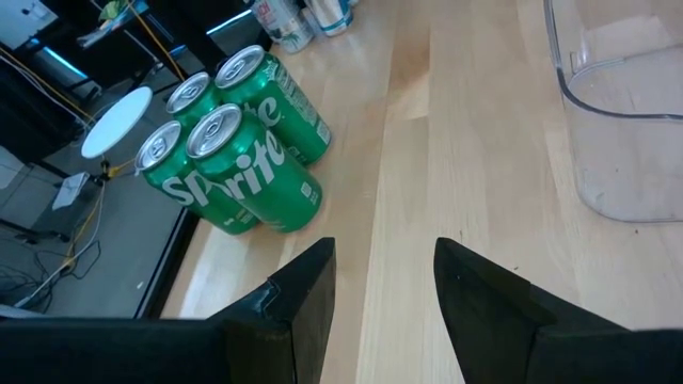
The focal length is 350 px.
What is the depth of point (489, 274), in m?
0.078
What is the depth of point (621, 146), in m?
0.235
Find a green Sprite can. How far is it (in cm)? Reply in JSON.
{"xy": [257, 85], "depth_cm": 30.3}
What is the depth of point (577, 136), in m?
0.254
